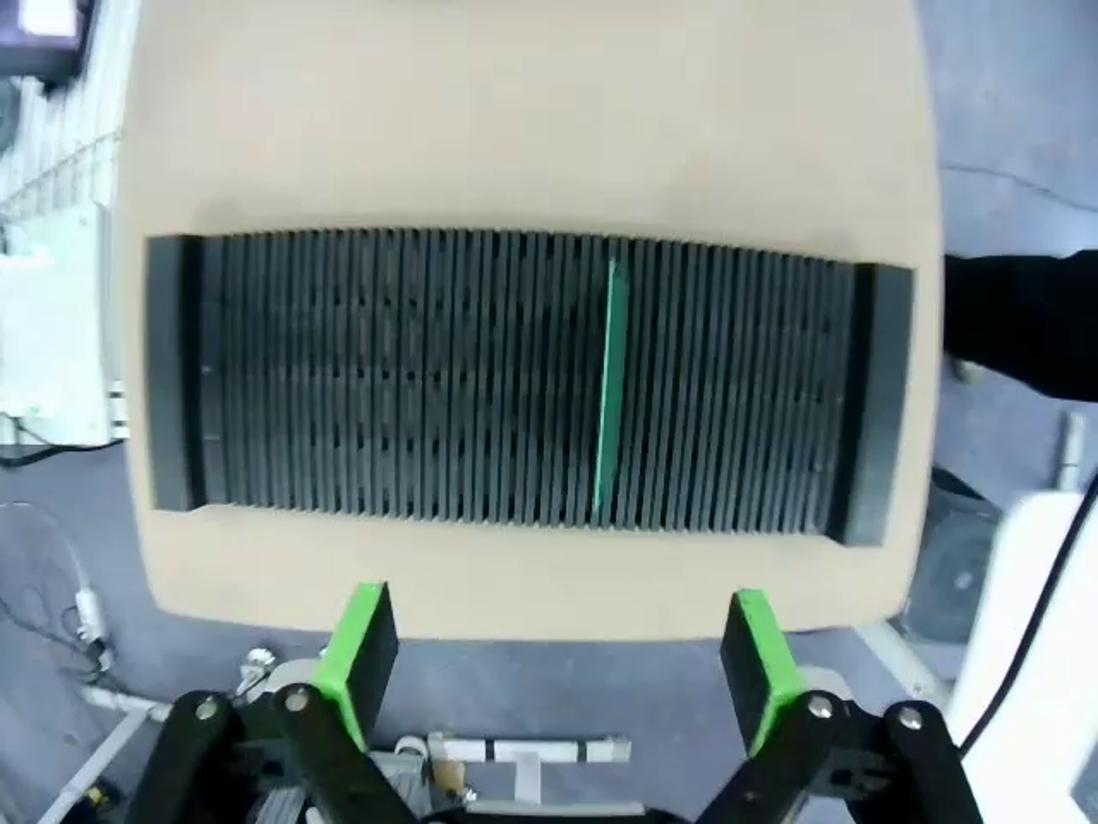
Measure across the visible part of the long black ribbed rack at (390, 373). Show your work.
True size ≈ 17.5 cm
Opposite edges: (517, 522), (532, 233)
Size in pixels = √((532 - 517)² + (522 - 233)²) = 289 px
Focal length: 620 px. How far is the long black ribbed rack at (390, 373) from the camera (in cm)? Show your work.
Depth = focal length × true size / size in pixels = 620 × 17.5 / 289 = 37.5 cm
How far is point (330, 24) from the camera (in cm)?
33.7
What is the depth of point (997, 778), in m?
0.472
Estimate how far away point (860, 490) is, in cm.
34.9
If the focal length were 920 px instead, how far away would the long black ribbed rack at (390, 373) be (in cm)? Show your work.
Depth = focal length × true size / size in pixels = 920 × 17.5 / 289 = 55.7 cm
